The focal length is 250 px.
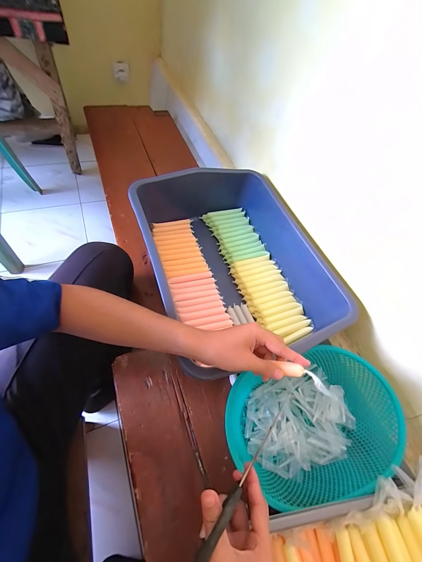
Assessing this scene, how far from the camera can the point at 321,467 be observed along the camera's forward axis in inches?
17.70

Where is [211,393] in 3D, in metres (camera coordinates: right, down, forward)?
(0.001, 0.232, 0.516)

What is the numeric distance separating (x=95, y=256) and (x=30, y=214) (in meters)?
0.859

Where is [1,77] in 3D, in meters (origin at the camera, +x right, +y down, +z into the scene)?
(-0.770, -0.751, 0.924)

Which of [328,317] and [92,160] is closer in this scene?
[328,317]

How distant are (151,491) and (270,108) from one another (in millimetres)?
999

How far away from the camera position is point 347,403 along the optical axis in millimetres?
517

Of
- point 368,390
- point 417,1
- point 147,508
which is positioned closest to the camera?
point 147,508

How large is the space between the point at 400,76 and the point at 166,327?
908mm

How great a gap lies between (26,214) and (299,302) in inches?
45.62

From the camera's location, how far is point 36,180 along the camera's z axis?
3.930 ft

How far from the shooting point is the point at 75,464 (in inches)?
20.93

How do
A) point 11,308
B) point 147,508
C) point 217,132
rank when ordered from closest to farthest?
1. point 11,308
2. point 147,508
3. point 217,132

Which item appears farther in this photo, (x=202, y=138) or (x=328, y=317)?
(x=202, y=138)

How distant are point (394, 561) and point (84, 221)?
1258 millimetres

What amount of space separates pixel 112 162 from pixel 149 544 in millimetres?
957

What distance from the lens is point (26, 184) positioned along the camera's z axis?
1.142 m

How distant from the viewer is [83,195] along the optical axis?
3.815 feet

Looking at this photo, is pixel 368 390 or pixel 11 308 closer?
pixel 11 308

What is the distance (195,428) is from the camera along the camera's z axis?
0.474m

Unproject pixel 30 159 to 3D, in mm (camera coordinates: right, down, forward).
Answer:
(-906, -611, 1264)

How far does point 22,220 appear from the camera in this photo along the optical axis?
106.3 cm

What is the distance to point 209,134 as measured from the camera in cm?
92.6
